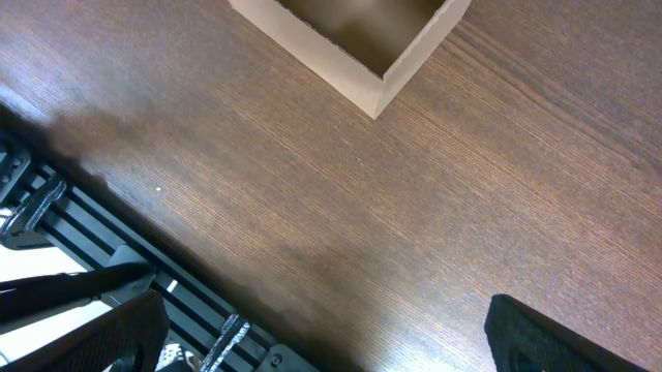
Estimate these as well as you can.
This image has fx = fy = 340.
What's the range from the camera to the surface at <493, 67>? In inches, please. Round it. Answer in JSON. Answer: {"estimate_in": 13}
Checking: how far is the surface at <467, 167> from my camera right now? In inches, please. Round it. Answer in JSON. Answer: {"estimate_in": 13}
I'd like the distance from the camera to the surface at <95, 233>. In inches, please. Round it. Answer in JSON. Answer: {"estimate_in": 13}
If I'm looking through this camera, how far away is the surface at <498, 91>? In inches, please. Round it. Answer in JSON. Answer: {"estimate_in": 13}
Camera distance of the surface at <368, 175>? In inches, please. Round it. Answer in JSON. Answer: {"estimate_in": 13}
i need the depth for the surface at <333, 279>
In inches, please. Round it. Answer in JSON. Answer: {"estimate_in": 13}
